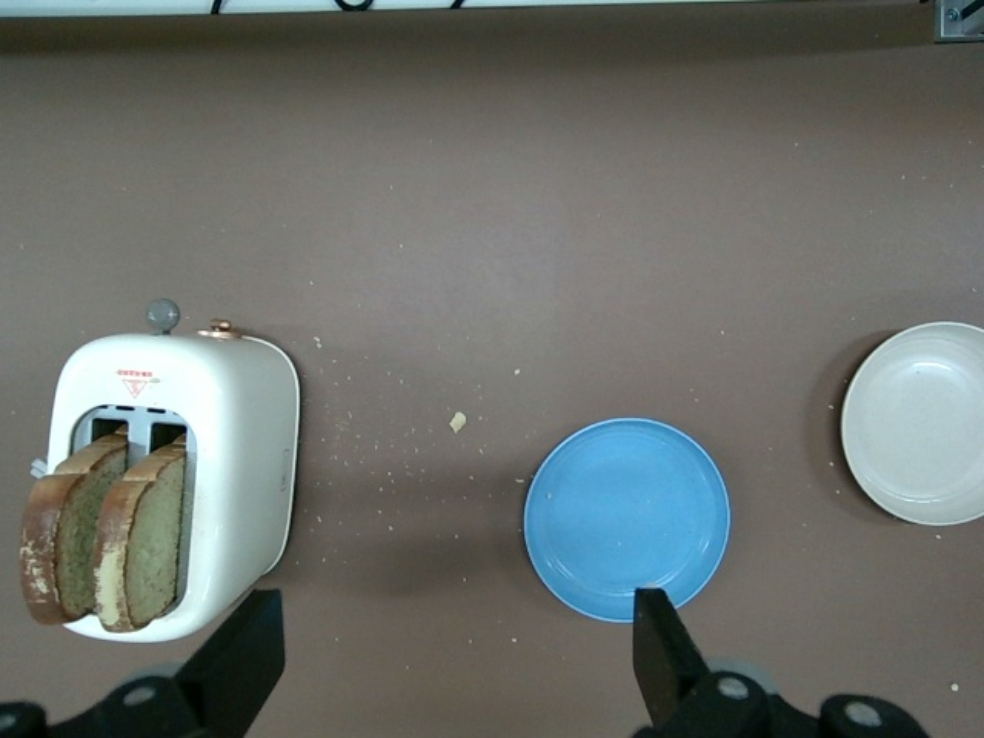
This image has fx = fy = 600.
### Where do I need to move, side to side and up and down, to be pointing at the toaster, in cm?
18.8 centimetres to the left, 3.0 centimetres up

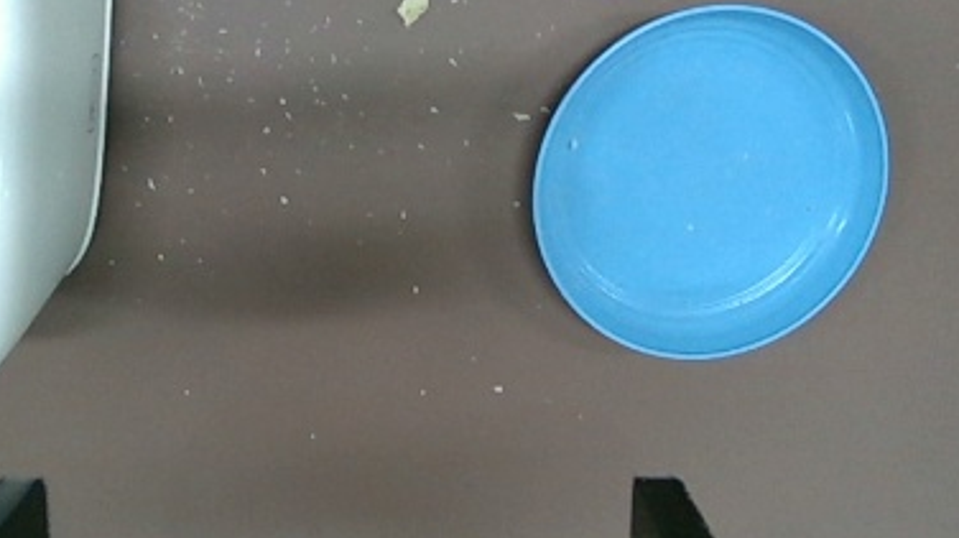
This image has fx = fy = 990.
### Where do I need to move, side to side and up and down, to be pointing at the blue plate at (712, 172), in cm?
18.0 centimetres to the right, 0.3 centimetres up

